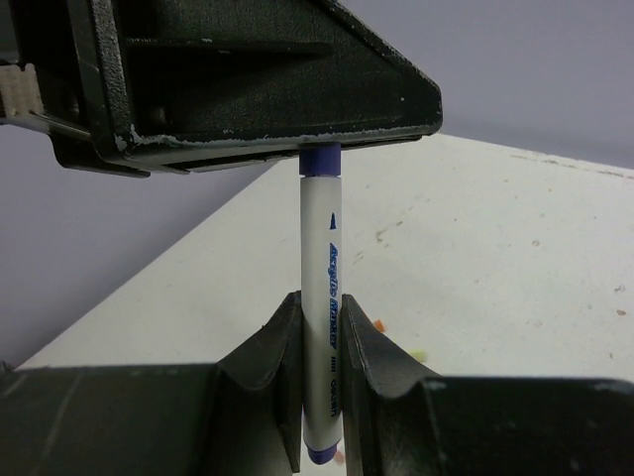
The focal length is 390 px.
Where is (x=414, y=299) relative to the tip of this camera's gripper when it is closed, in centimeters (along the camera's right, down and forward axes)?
(9.9, 4.3, 27.6)

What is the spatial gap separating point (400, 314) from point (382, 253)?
0.096m

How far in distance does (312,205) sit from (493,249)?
0.384 metres

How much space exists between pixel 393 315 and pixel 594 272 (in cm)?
20.5

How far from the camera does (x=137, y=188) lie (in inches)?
24.19

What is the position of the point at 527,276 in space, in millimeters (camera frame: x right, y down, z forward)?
(212, 33, 406)

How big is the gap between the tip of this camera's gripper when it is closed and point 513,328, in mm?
293

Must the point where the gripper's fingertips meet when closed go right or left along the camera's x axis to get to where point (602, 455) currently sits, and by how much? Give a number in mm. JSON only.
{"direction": "right", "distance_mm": 23}

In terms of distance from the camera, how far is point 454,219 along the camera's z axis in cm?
49.2

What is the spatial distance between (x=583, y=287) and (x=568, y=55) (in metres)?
0.275

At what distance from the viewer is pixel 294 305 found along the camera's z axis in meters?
0.126

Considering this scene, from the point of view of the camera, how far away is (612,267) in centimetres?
38.5

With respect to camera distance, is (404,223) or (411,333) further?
(404,223)

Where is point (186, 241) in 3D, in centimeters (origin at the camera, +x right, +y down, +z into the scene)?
(-22.6, -0.5, 63.7)

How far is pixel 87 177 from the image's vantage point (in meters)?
0.559

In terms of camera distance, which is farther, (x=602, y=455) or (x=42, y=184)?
(x=42, y=184)

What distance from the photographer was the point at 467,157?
22.62 inches

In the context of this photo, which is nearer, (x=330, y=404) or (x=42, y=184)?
(x=330, y=404)

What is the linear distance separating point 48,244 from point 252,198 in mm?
307

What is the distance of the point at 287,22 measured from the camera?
0.301 ft

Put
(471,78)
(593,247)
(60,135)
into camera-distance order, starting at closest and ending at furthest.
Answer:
(60,135)
(593,247)
(471,78)

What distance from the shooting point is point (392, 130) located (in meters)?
0.099

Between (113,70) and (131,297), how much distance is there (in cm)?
56.9

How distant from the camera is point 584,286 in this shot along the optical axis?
380 mm

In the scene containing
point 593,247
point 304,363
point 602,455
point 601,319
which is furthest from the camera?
point 593,247

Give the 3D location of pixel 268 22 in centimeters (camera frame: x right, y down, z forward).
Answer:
(-1.3, -5.2, 9.1)

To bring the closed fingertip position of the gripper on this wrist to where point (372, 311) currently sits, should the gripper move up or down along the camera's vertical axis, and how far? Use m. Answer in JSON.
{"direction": "down", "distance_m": 0.057}
